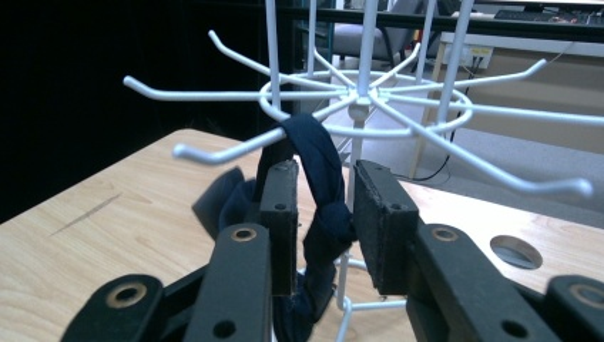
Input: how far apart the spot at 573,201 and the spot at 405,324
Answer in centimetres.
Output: 174.1 centimetres
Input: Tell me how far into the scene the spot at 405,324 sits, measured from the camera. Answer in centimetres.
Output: 26.4 centimetres
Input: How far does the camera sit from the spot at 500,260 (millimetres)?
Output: 324 millimetres
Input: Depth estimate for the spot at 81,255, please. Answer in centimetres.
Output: 32.4 centimetres
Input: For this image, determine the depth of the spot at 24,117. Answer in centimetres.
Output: 87.8 centimetres
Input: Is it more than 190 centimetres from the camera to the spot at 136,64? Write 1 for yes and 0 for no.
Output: 0
